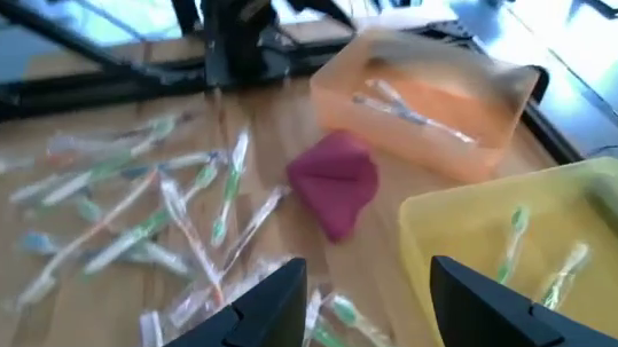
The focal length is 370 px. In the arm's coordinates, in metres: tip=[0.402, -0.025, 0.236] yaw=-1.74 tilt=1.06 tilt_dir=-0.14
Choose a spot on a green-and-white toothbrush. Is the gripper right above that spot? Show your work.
Green-and-white toothbrush: at (242, 144)
Where the gripper would land: below the picture
Offset right in the picture ≈ -0.151 m
Offset up in the picture ≈ 0.322 m
Picture right, in the arm's axes = (cos(yaw), sin(yaw)) = (cos(-1.74), sin(-1.74)) = (-0.168, -0.986)
Picture up, in the arm's axes = (-sin(yaw), cos(yaw)) = (0.986, -0.168)
Move = offset right × picture right + offset up × picture up = -0.151 × (-0.168, -0.986) + 0.322 × (0.986, -0.168) = (0.343, 0.095) m
Goal = tip + move = (0.402, -0.025) + (0.343, 0.095) = (0.745, 0.070) m
Distance to move = √(0.343² + 0.095²) = 0.356 m
Lined up (within 0.02 m)? 0.356 ≥ 0.02, so no
